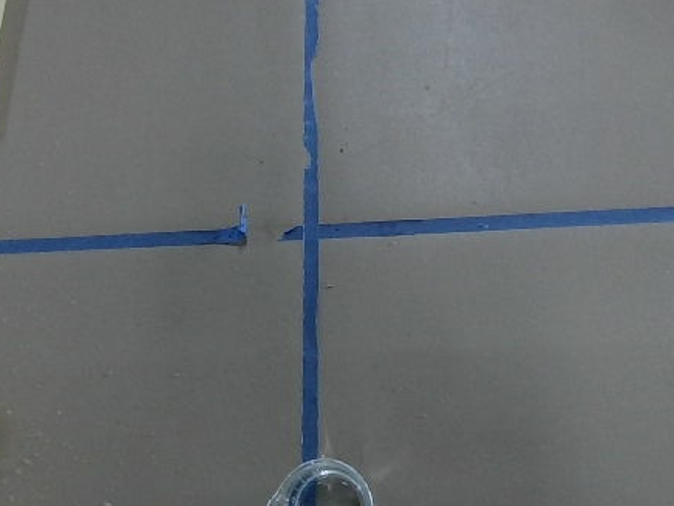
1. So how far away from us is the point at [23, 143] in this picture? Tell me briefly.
51 centimetres or so.
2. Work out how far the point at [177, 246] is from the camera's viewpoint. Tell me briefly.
The point at [177, 246] sits about 47 centimetres away.
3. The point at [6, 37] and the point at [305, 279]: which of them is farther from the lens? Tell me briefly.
Probably the point at [6, 37].
